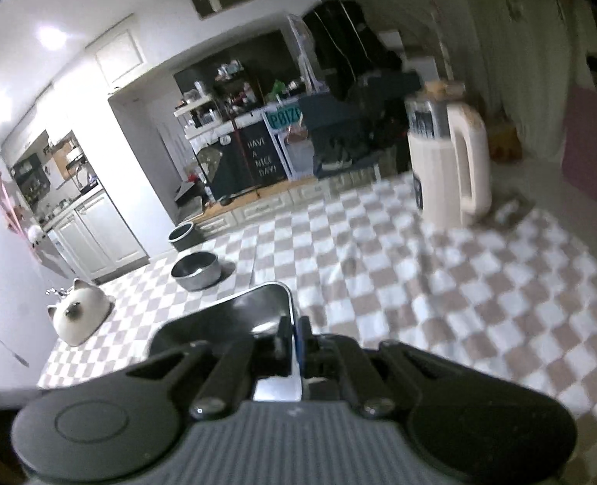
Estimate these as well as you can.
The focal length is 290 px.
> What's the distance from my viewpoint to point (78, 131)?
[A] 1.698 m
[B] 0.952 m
A
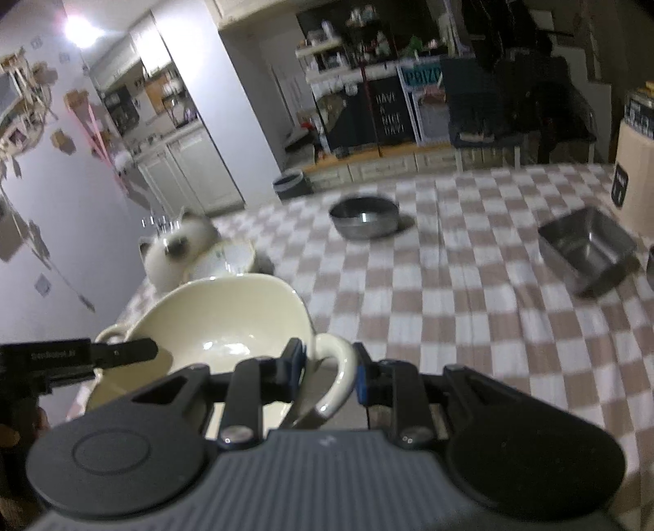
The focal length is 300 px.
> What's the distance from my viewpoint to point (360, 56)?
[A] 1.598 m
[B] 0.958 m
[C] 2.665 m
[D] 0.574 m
A
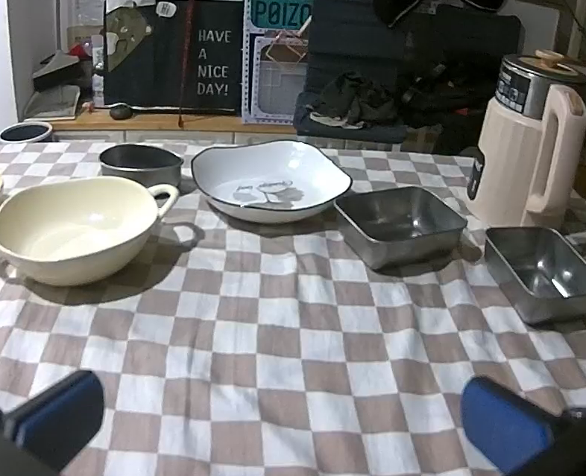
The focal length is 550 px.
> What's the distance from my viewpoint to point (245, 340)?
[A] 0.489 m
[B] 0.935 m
A
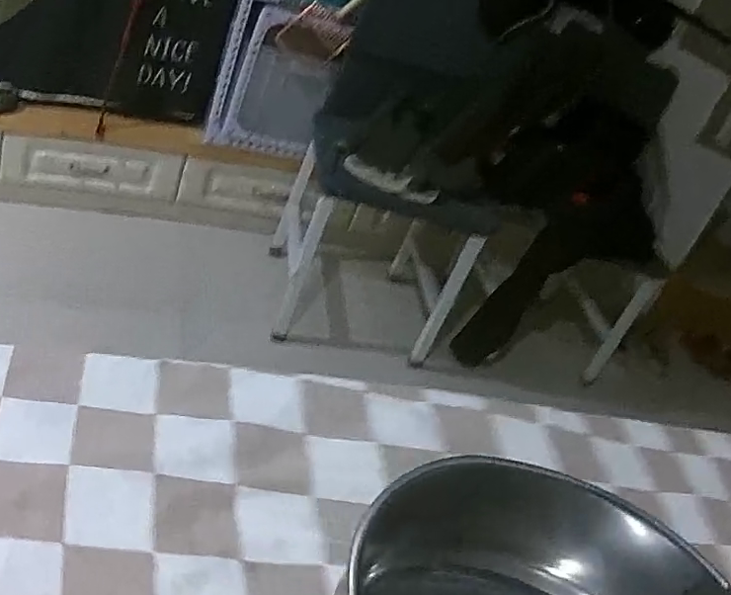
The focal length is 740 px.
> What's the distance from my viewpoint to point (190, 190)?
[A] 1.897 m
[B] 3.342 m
A
